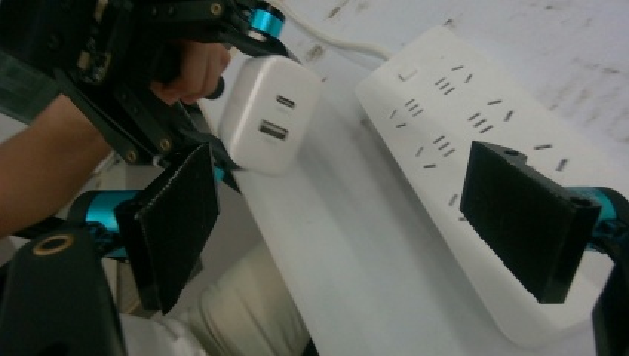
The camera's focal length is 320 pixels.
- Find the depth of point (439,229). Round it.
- Its depth is about 0.19m.
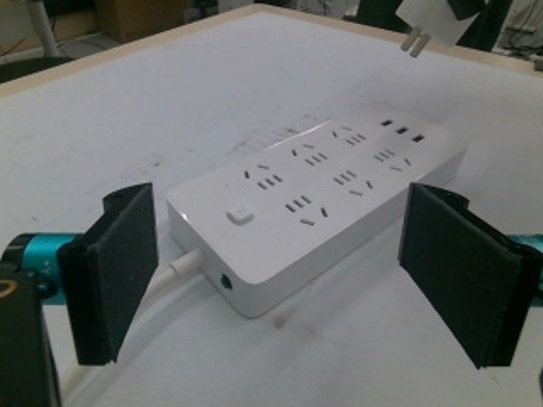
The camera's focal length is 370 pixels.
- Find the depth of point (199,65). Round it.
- Its depth is about 0.44m.
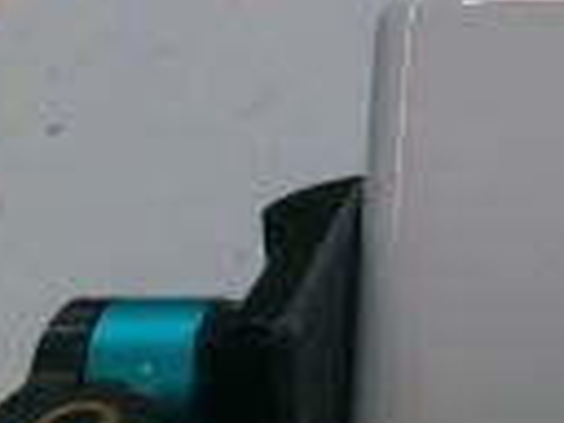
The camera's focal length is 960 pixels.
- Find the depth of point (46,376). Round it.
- Its depth is about 0.09m.
